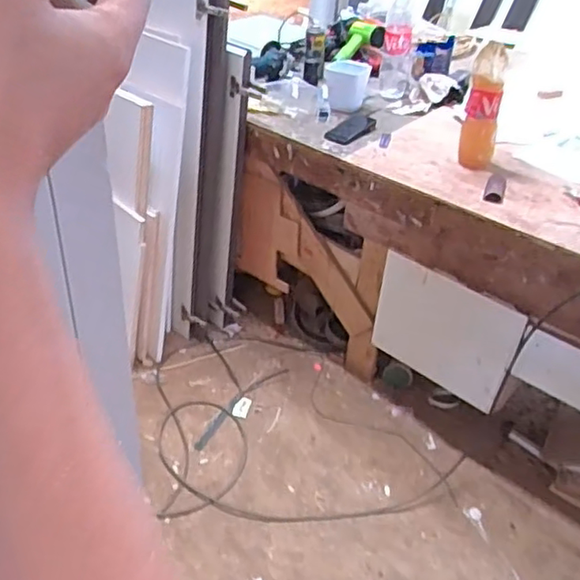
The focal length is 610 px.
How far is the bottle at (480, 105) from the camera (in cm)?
154.1
